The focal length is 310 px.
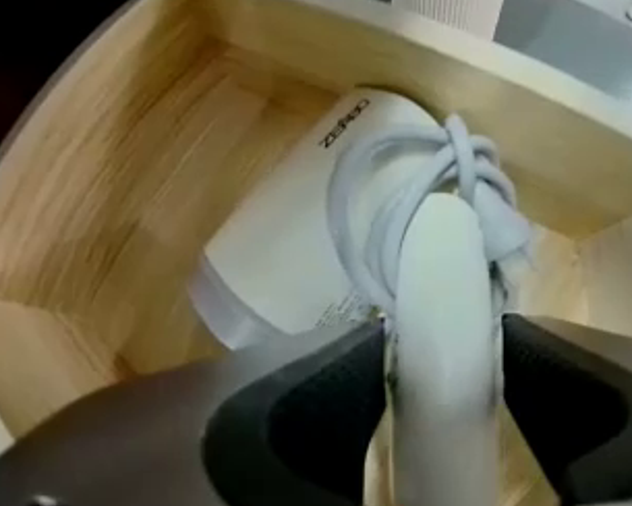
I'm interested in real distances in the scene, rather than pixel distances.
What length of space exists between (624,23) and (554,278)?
1.572 m

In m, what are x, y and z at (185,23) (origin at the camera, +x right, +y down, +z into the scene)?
(-0.084, -0.120, 0.154)

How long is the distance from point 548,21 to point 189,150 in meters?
1.345

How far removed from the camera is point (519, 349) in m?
0.076

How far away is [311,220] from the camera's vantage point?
111 millimetres

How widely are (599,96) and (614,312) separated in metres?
0.113

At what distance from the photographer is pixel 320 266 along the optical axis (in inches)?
4.27

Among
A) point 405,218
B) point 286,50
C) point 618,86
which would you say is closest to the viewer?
point 405,218

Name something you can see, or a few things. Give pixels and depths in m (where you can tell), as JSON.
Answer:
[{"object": "drawer", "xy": [108, 222]}, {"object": "hair dryer", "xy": [444, 283], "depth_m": 0.094}]

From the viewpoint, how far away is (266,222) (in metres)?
0.117

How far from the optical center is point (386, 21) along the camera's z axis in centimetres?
9.1

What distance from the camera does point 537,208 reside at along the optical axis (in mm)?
136

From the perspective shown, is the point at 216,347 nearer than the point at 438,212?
No

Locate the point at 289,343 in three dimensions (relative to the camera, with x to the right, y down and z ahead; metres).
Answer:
(-0.007, 0.022, 0.082)

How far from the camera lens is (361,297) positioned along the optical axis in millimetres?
119

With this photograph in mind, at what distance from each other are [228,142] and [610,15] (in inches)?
64.64

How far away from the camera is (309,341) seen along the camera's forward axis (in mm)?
83

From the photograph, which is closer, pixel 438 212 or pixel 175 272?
pixel 438 212
